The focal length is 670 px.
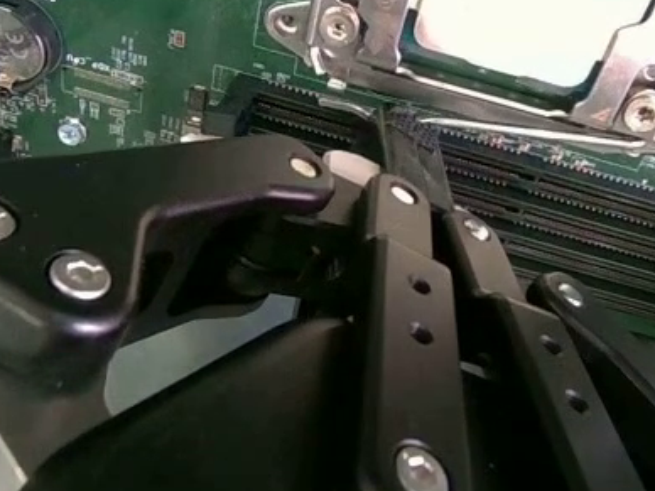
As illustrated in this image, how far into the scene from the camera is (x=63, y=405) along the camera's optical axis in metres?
0.073

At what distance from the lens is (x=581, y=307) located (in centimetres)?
12.1

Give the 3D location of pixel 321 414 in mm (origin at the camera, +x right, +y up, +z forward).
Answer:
(-1, -19, 78)

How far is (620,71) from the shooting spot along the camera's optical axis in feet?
0.446

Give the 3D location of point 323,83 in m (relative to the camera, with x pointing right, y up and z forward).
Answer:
(-0.001, 0.039, 0.157)

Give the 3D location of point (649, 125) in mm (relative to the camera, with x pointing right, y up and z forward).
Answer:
(71, 26, 143)

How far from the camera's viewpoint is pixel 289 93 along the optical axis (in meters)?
0.159

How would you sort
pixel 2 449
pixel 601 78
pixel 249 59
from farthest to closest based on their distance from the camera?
pixel 249 59 → pixel 601 78 → pixel 2 449

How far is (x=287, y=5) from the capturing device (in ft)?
0.480

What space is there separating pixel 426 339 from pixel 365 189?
4.1cm

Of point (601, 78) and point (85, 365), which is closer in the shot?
point (85, 365)

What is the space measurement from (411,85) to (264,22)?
3.7 cm

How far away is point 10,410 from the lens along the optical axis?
70 mm

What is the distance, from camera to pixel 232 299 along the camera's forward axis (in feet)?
0.386

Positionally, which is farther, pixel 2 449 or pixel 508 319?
pixel 508 319

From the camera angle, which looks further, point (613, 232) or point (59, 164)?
point (613, 232)

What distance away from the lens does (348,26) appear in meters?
0.141

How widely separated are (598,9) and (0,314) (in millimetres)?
118

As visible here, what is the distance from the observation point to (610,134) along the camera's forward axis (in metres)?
0.150

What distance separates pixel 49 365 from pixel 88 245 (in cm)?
1.5

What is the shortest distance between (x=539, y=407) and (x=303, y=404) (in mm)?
30

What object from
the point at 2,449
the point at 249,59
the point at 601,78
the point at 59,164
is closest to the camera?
the point at 2,449

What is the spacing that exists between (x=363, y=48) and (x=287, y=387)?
0.288 feet
